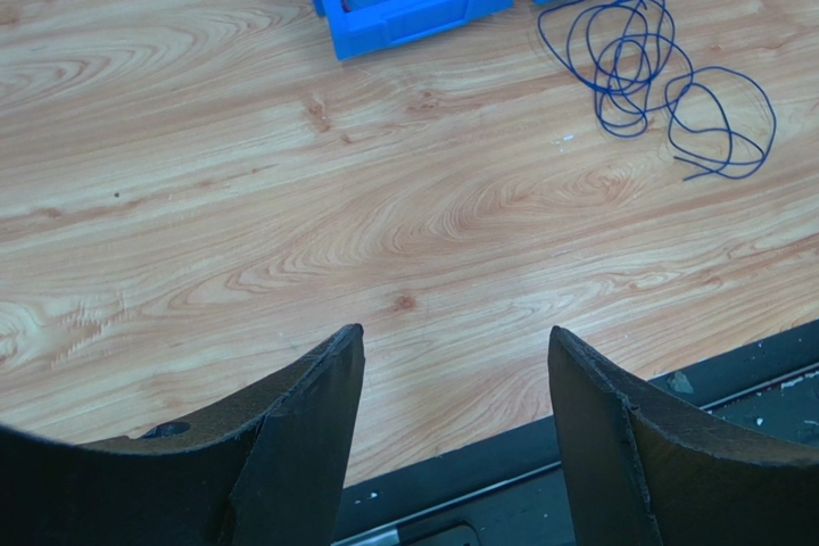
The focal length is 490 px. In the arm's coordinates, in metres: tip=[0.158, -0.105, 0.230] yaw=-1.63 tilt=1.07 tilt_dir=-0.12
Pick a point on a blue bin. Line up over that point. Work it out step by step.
Blue bin: pixel (379, 23)
Spot straight below the gripper: (427, 359)
Offset right in the picture ≈ -0.043 m
Offset up in the picture ≈ 0.244 m
Picture right, in the arm's axes = (cos(yaw), sin(yaw)) = (cos(-1.63), sin(-1.63)) = (-0.059, -0.998)
Picture up, in the arm's axes = (-sin(yaw), cos(yaw)) = (0.998, -0.059)
Move = offset right × picture right + offset up × picture up = -0.043 × (-0.059, -0.998) + 0.244 × (0.998, -0.059) = (0.246, 0.029) m
Goal = tip + move = (0.158, -0.105) + (0.246, 0.029) = (0.404, -0.076) m
Distance to move = √(0.246² + 0.029²) = 0.248 m
Lined up to begin with (within 0.02 m)? 0.248 ≥ 0.02, so no
